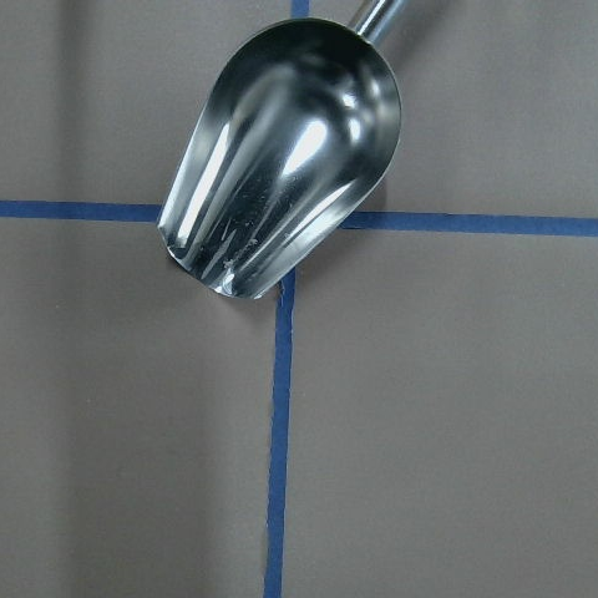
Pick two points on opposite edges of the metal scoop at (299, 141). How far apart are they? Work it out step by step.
True size ≈ 9.7 cm
Opposite edges: (208, 99), (382, 180)
Size in the image = √((382 − 208)² + (180 − 99)²) = 192 px
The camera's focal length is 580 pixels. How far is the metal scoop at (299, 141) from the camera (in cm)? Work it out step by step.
Distance = focal length × true size ÷ size in the image = 580 × 9.7 ÷ 192 = 29.3 cm
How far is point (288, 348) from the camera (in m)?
0.328
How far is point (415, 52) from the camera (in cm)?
31.8
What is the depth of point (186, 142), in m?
0.330
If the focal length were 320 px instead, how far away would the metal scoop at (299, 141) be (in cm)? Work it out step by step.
Distance = focal length × true size ÷ size in the image = 320 × 9.7 ÷ 192 = 16.2 cm
